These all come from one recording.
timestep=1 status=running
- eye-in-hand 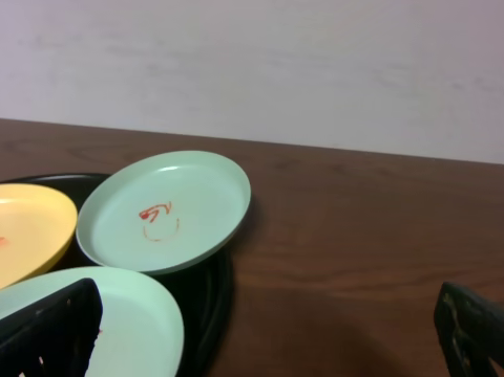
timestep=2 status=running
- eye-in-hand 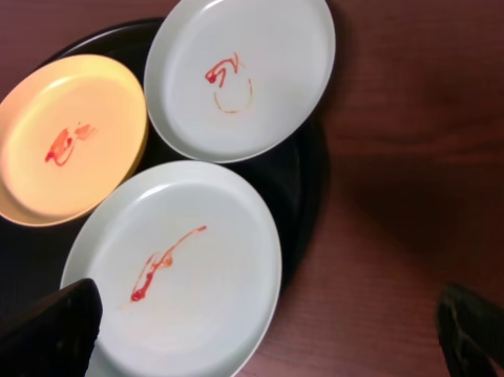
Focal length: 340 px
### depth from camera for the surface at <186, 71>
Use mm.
roughly 331mm

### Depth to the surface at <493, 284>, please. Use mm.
roughly 235mm

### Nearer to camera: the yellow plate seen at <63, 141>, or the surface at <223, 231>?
the surface at <223, 231>

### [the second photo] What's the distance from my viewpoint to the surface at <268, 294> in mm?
roughly 245mm

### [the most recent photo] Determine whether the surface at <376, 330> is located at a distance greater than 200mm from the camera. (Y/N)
Y

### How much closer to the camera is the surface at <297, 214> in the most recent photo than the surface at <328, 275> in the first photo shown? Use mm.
62mm

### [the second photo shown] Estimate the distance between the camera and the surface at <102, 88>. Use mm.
roughly 361mm

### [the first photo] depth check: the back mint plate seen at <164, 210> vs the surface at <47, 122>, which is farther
the surface at <47, 122>

